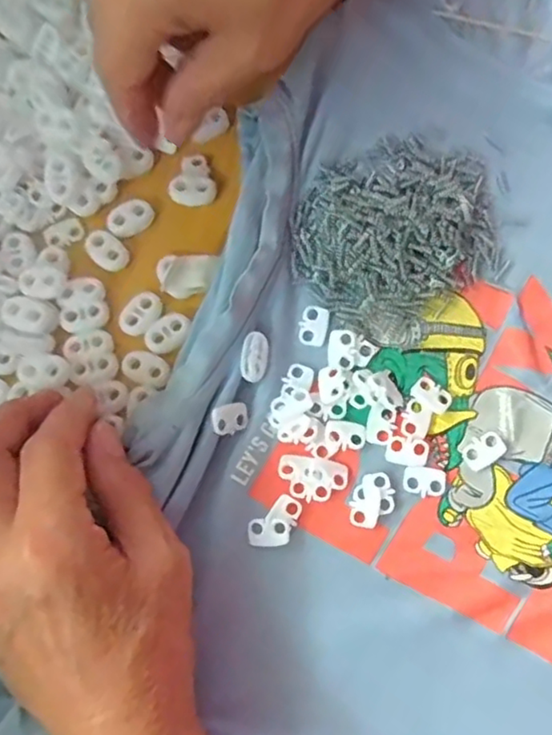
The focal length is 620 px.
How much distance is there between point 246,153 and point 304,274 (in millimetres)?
71

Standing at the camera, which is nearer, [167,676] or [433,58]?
[167,676]

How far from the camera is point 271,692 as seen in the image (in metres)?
0.244

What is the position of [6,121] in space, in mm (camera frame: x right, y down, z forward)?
(-126, -115, 315)

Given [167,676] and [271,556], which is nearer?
[167,676]

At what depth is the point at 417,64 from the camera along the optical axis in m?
0.332

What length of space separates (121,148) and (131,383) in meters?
0.115

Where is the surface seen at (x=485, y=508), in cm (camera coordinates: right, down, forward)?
(9.4, 6.3, 26.8)

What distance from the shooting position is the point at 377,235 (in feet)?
0.953

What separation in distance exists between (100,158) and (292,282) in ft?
0.356

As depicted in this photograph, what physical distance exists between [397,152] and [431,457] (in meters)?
0.152

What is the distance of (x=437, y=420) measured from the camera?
28.2 centimetres

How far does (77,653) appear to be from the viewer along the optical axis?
8.26 inches

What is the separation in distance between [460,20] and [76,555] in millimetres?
315

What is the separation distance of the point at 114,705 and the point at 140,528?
62 millimetres

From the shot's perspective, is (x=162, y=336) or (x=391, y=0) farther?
(x=391, y=0)

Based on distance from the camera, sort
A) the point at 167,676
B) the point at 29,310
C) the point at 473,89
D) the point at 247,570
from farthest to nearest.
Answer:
1. the point at 473,89
2. the point at 29,310
3. the point at 247,570
4. the point at 167,676

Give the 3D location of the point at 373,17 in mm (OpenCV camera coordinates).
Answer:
(51, -180, 338)

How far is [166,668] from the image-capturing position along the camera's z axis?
21.6 cm

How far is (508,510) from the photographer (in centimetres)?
26.7

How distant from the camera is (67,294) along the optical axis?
0.989 feet

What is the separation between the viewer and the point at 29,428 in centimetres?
25.8

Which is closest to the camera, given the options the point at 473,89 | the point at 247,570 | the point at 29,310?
the point at 247,570
